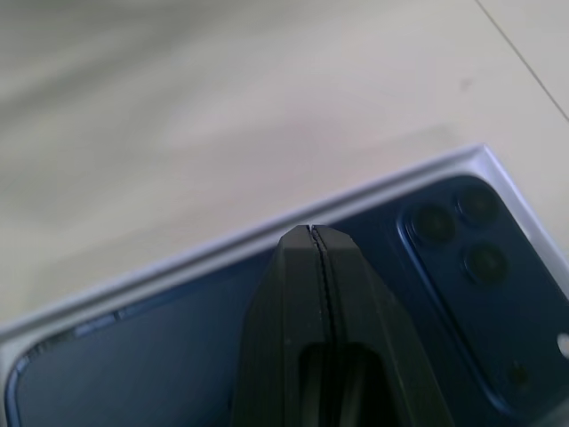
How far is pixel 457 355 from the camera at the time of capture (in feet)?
0.34

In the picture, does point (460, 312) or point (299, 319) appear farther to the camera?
point (460, 312)

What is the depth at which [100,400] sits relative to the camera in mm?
87

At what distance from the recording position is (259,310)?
66 mm

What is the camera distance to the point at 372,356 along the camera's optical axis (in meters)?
0.06

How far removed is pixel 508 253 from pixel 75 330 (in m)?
0.14

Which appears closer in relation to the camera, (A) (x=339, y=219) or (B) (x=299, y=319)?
(B) (x=299, y=319)

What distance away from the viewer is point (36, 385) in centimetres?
8.8

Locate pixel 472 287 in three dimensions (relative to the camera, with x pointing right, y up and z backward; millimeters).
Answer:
(62, -24, -112)

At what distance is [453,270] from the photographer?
4.43 inches

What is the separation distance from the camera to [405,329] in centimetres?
6.3

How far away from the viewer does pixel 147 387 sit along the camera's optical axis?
3.53 inches

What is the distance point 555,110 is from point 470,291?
0.426ft

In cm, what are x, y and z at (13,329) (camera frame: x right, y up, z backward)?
(-8.1, -3.6, -10.6)

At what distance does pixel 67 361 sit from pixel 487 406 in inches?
4.63

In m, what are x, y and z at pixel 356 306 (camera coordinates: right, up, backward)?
(0.014, -0.017, -0.064)

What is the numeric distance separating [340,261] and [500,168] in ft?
0.36

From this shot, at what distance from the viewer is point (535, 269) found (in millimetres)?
119
